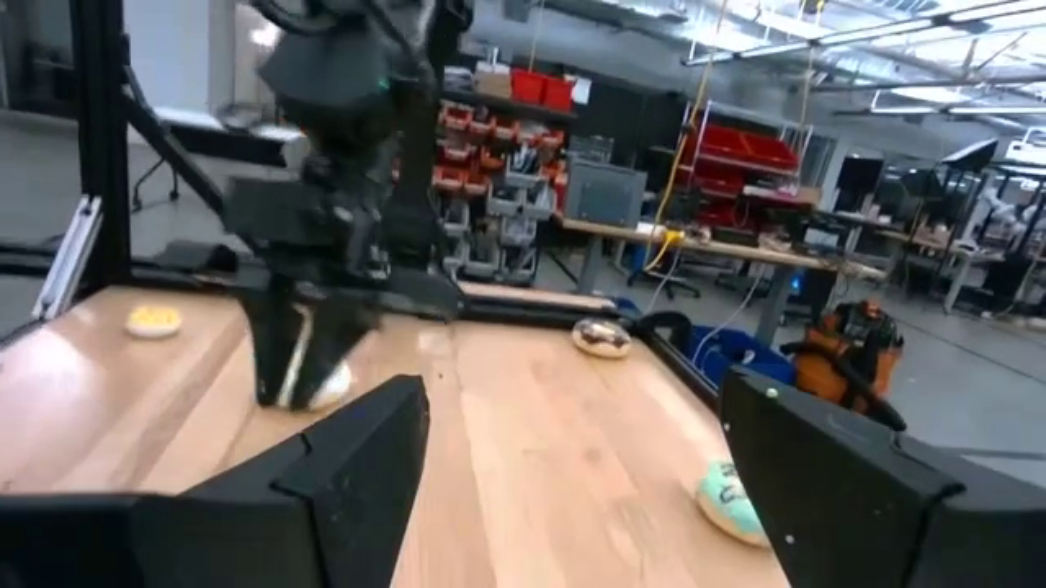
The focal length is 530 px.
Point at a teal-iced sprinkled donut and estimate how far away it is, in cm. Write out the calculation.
Location: (724, 500)
Edges: (708, 468), (743, 541)
Size in the image = sqrt((743 - 708)^2 + (541 - 468)^2) = 81 px
Actual size: about 6.1 cm
Distance from the camera = focal length * actual size / size in the image = 530 * 6.1 / 81 = 39.9 cm
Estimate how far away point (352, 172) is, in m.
0.295
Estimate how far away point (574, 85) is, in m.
2.209
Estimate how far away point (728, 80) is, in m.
4.791
